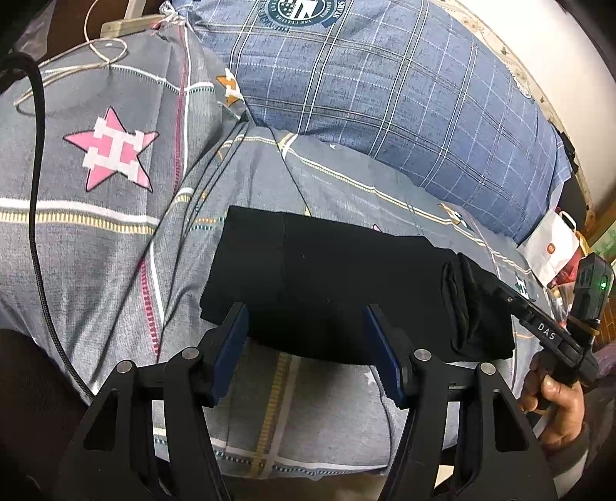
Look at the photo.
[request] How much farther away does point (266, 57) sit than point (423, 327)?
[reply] ~12.2 cm
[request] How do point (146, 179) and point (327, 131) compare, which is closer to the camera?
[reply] Point (146, 179)
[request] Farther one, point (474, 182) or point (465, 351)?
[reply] Point (474, 182)
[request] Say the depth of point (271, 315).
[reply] ~15.7 cm
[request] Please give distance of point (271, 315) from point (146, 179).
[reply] ~16.5 cm
